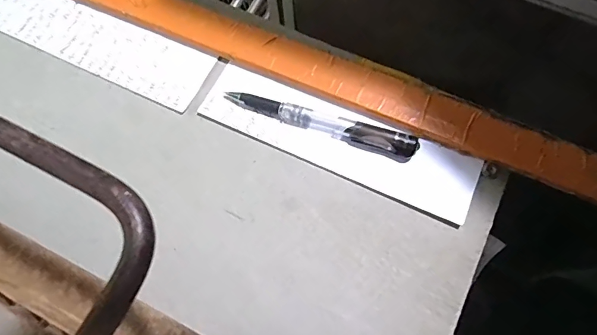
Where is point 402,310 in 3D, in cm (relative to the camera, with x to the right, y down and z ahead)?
(6.8, 9.1, 27.0)

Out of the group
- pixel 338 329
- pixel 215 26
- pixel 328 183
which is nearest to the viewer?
pixel 338 329

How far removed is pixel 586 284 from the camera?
0.686 meters

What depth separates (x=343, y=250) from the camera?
11.14 inches

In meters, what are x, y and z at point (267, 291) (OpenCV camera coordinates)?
(-0.020, 0.080, 0.278)

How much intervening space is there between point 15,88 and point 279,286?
0.837 ft

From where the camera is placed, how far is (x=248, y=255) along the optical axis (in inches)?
11.30

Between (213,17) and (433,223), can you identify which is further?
(213,17)

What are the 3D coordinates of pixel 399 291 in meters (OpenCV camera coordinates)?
(0.066, 0.080, 0.273)

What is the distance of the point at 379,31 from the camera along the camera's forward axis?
1.216 ft

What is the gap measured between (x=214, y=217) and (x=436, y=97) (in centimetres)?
18.2

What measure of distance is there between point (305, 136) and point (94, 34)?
20.1 centimetres

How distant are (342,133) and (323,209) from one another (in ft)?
0.186

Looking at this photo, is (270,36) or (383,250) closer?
(383,250)

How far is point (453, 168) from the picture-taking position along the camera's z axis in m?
0.295

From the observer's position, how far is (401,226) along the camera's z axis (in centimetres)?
28.5

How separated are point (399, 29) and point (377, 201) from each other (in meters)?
0.164

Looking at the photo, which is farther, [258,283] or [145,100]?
[145,100]

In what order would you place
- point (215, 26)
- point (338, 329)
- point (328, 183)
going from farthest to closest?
1. point (215, 26)
2. point (328, 183)
3. point (338, 329)

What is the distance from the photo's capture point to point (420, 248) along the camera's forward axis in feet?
0.922

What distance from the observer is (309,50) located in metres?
0.320

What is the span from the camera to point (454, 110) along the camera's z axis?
29.7cm
